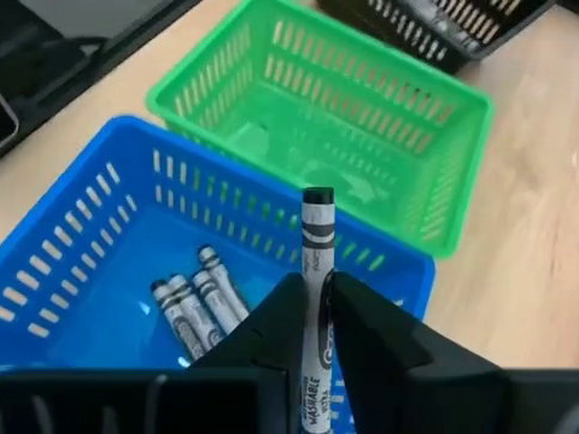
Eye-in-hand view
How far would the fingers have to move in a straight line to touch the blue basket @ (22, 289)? 4.7 inches
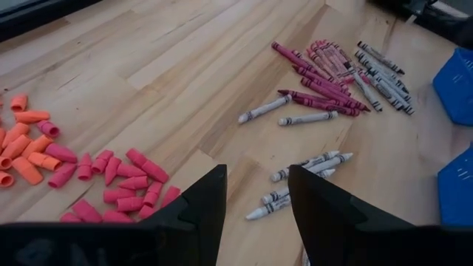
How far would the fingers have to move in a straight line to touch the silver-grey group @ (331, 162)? 7.1 inches
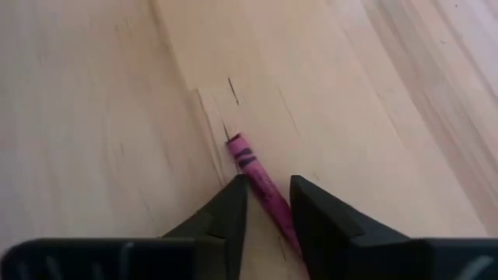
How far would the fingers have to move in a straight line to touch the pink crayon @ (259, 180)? 0.2 inches
